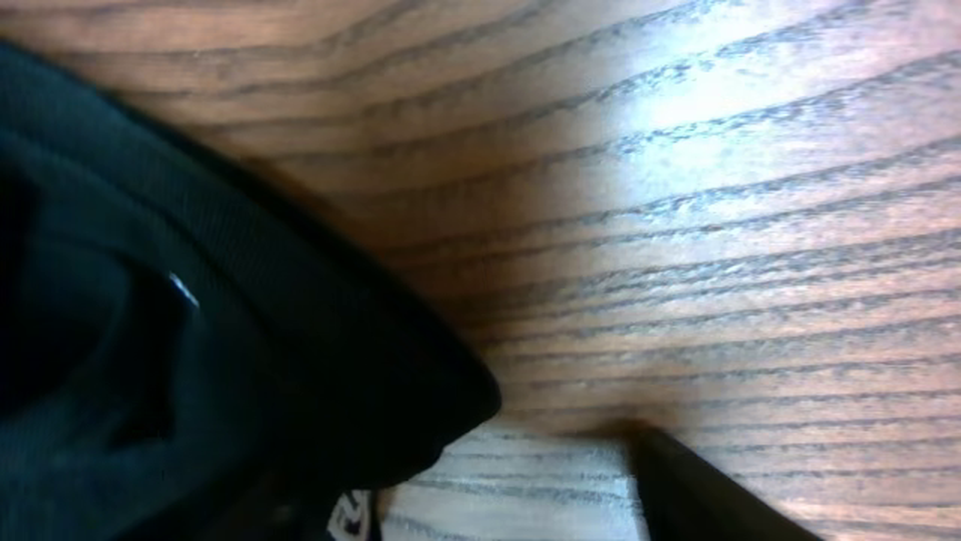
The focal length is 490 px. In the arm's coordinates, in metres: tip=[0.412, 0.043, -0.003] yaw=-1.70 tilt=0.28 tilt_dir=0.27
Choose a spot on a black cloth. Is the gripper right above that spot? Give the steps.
Black cloth: pixel (225, 358)
Going straight down, the gripper lands at: (480, 432)
Offset right in the image ≈ -0.049 m
Offset up in the image ≈ 0.016 m
Image right, in the arm's axes = (cos(yaw), sin(yaw)) = (cos(-1.70), sin(-1.70)) = (-0.129, -0.992)
Image up, in the arm's axes = (-sin(yaw), cos(yaw)) = (0.992, -0.129)
Move = offset right × image right + offset up × image up = -0.049 × (-0.129, -0.992) + 0.016 × (0.992, -0.129) = (0.022, 0.047) m
New position = tip + move = (0.412, 0.043) + (0.022, 0.047) = (0.434, 0.090) m
Distance to move = √(0.022² + 0.047²) = 0.052 m
Lined up (within 0.02 m)? 0.052 ≥ 0.02, so no
